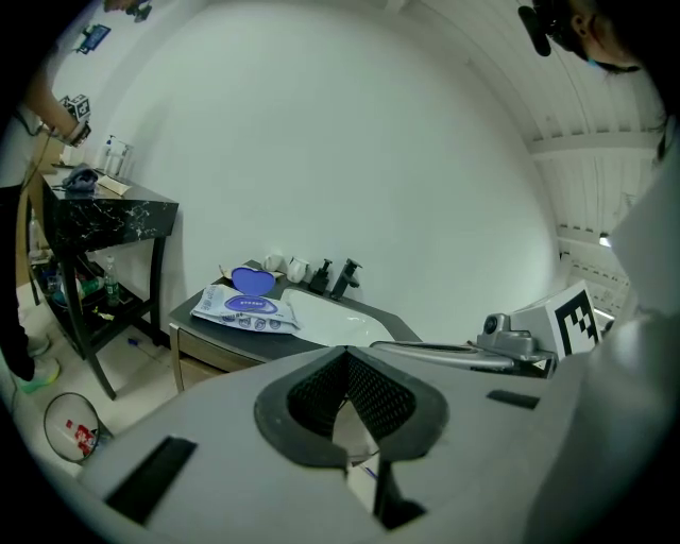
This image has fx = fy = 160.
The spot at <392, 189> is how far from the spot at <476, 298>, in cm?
~98.6 centimeters
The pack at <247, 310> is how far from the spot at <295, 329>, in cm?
~11.5 centimeters
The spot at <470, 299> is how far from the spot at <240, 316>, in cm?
~129.1 centimeters
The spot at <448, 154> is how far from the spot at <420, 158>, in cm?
~20.1 centimeters
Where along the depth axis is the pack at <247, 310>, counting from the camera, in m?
~0.288 meters
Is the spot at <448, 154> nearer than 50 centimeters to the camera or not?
No
